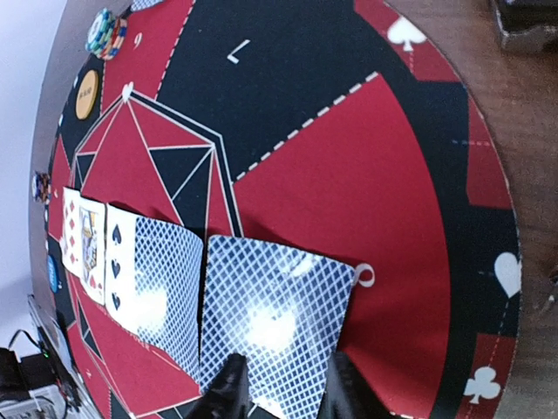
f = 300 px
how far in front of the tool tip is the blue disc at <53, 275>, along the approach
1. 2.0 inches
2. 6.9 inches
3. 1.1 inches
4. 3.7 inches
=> 2.
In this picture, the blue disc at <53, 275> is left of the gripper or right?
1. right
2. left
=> 2.
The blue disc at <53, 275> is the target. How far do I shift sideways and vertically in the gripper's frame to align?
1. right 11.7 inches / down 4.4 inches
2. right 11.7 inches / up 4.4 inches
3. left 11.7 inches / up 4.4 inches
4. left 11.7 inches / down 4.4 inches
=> 4.
